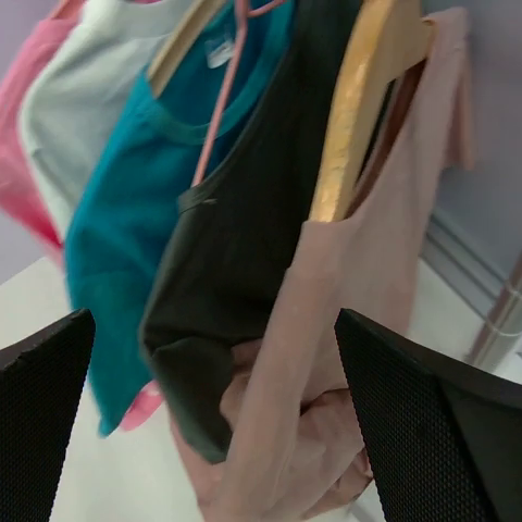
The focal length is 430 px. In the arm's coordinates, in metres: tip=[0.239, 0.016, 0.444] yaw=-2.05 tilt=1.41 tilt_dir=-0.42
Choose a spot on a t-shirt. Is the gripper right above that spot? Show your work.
T-shirt: pixel (124, 220)
Going straight down, the gripper lands at: (320, 431)
Error right in the picture ≈ -0.093 m
Error up in the picture ≈ 0.115 m
Picture right, in the arm's axes = (cos(yaw), sin(yaw)) = (cos(-2.05), sin(-2.05)) = (-0.461, -0.887)
Picture up, in the arm's axes = (-sin(yaw), cos(yaw)) = (0.887, -0.461)
Move = error right × picture right + error up × picture up = -0.093 × (-0.461, -0.887) + 0.115 × (0.887, -0.461) = (0.145, 0.029) m
New position = tip + move = (0.239, 0.016) + (0.145, 0.029) = (0.384, 0.045) m
Length of the move = √(0.145² + 0.029²) = 0.148 m
Lined up (within 0.02 m)? 0.148 ≥ 0.02, so no
